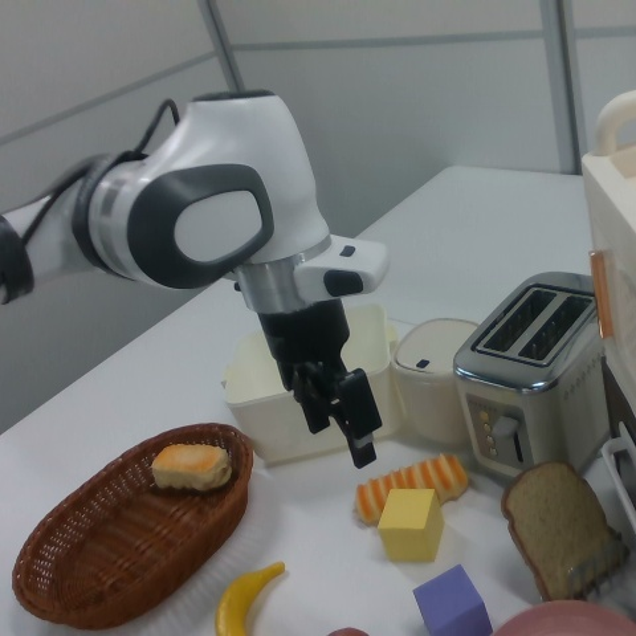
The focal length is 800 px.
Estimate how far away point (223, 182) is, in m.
0.590
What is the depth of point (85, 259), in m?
0.647
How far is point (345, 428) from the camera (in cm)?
72.2
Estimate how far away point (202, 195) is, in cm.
57.6
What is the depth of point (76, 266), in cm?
65.1
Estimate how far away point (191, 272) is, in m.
0.588
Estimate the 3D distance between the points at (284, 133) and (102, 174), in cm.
14.3
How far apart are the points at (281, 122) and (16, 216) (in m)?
0.214
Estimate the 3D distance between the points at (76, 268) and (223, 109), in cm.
18.2
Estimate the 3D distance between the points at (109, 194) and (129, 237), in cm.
4.9
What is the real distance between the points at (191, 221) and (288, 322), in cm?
14.2
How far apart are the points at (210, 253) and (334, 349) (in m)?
0.162
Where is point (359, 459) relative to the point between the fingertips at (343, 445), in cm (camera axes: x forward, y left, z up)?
-4.7, -1.9, -0.5
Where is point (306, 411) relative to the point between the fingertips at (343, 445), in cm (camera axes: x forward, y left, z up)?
1.7, 3.9, 3.2
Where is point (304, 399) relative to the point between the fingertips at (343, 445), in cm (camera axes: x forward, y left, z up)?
1.3, 4.1, 4.4
